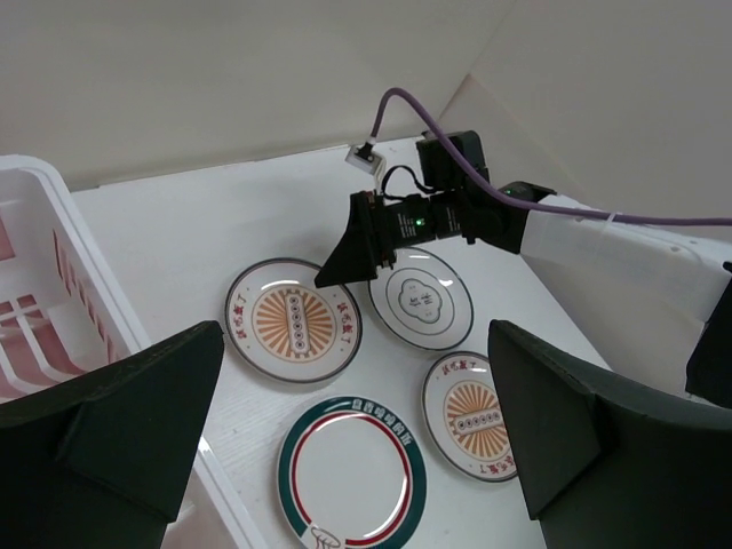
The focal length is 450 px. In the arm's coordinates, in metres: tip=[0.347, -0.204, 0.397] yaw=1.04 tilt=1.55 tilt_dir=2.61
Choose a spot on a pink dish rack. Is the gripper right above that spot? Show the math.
Pink dish rack: at (70, 323)
Where the gripper would land: (235, 486)
Error right in the image ≈ -0.165 m
Error up in the image ≈ 0.142 m
Image right, in the arm's axes = (cos(yaw), sin(yaw)) = (cos(1.04), sin(1.04)) = (0.506, 0.862)
Image up, in the arm's axes = (-sin(yaw), cos(yaw)) = (-0.862, 0.506)
Move = error right · image right + error up · image up = -0.165 · (0.506, 0.862) + 0.142 · (-0.862, 0.506) = (-0.206, -0.070) m
Target = tip + move = (0.347, -0.204) + (-0.206, -0.070) = (0.141, -0.274) m
Length of the move = √((-0.206)² + (-0.070)²) = 0.218 m
Lined up (within 0.02 m)? 0.218 ≥ 0.02, so no
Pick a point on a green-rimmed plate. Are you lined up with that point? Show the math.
Green-rimmed plate: at (351, 477)
Where the gripper would land: (235, 486)
Error right in the image ≈ 0.144 m
Error up in the image ≈ 0.053 m
Image right, in the arm's axes = (cos(yaw), sin(yaw)) = (cos(1.04), sin(1.04)) = (0.506, 0.862)
Image up, in the arm's axes = (-sin(yaw), cos(yaw)) = (-0.862, 0.506)
Move = error right · image right + error up · image up = 0.144 · (0.506, 0.862) + 0.053 · (-0.862, 0.506) = (0.027, 0.151) m
Target = tip + move = (0.347, -0.204) + (0.027, 0.151) = (0.374, -0.053) m
Length of the move = √(0.027² + 0.151²) = 0.153 m
Lined up (within 0.02 m)? 0.153 ≥ 0.02, so no
